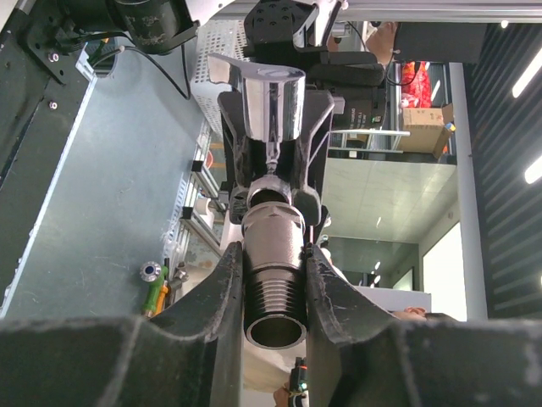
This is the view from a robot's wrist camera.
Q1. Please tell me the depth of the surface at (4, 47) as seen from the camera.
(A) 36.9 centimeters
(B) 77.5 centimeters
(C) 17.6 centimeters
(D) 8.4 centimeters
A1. A

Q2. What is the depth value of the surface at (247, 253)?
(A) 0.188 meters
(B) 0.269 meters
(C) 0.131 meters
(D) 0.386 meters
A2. C

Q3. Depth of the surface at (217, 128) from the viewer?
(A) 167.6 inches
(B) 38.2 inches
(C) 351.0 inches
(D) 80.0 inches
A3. B

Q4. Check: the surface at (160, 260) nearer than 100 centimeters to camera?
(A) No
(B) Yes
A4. B

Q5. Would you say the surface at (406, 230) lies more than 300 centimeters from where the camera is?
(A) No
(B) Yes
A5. B

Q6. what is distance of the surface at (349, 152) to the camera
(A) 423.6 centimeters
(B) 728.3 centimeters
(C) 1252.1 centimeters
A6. A

